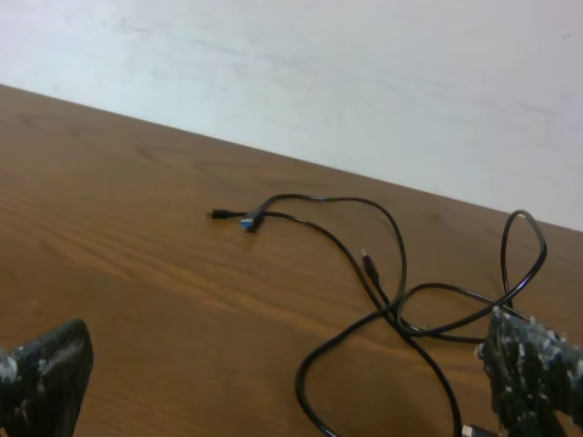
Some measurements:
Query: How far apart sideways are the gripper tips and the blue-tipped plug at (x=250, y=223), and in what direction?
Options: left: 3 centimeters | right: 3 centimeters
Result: left: 3 centimeters
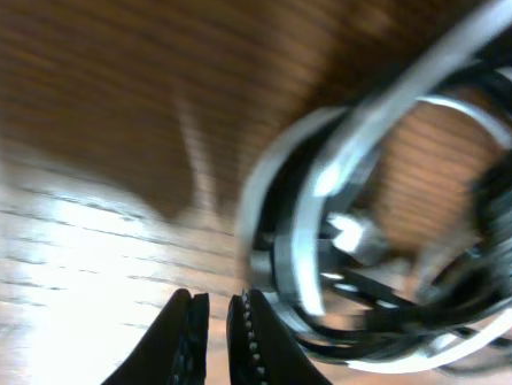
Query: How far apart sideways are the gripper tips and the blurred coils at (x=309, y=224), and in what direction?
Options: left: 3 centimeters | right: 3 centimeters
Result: right: 3 centimeters
